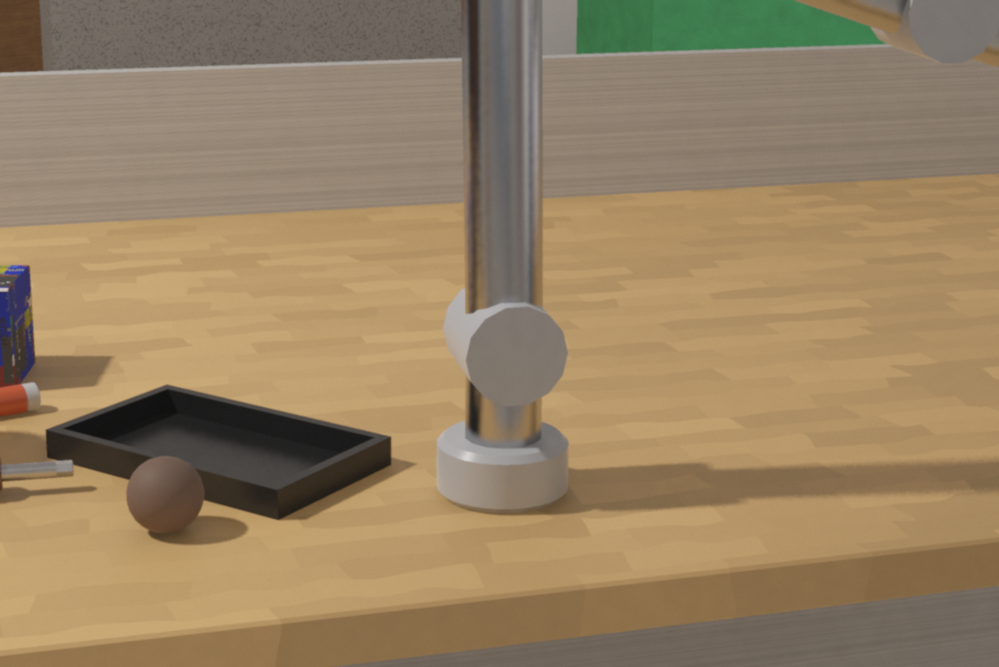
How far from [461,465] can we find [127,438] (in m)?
0.24

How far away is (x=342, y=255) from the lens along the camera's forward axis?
1687mm

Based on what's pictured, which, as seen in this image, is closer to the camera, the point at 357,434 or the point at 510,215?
the point at 510,215

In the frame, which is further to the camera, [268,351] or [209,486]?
[268,351]

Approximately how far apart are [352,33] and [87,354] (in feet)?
4.73

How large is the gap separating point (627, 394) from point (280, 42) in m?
1.54

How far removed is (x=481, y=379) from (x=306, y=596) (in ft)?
0.55

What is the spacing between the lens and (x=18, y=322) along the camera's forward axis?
1317 mm

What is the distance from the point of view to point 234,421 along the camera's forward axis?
1.24 m

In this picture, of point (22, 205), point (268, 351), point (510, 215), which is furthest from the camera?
point (22, 205)

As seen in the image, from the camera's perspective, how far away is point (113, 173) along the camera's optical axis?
178.8cm

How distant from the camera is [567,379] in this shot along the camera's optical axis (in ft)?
4.43

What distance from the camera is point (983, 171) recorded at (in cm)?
205.3

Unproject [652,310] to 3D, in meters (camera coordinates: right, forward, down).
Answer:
(0.121, 1.525, -0.018)

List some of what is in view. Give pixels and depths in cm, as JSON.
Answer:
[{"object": "ball", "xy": [165, 494], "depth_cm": 104.9}]

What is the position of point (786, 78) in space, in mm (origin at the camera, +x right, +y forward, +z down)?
(292, 1958, -259)

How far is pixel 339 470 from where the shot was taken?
113.5 centimetres

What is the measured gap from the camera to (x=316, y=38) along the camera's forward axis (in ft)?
9.03
